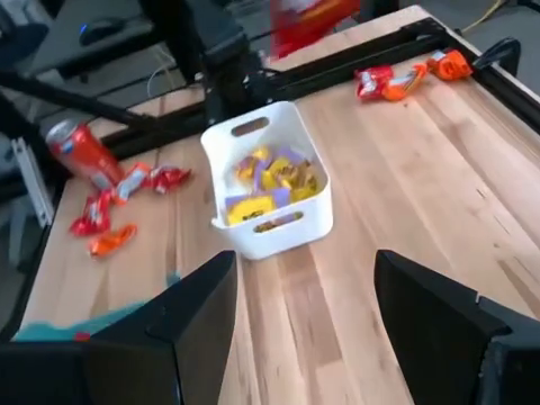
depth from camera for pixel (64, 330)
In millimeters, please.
~402 millimeters
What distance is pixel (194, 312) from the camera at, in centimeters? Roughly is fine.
~7 centimeters
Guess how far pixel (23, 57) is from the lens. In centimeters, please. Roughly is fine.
~268 centimeters
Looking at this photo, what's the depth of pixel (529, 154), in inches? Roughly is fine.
~17 inches
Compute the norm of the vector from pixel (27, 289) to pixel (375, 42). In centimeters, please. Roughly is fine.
~71 centimeters
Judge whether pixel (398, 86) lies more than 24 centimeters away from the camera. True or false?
true
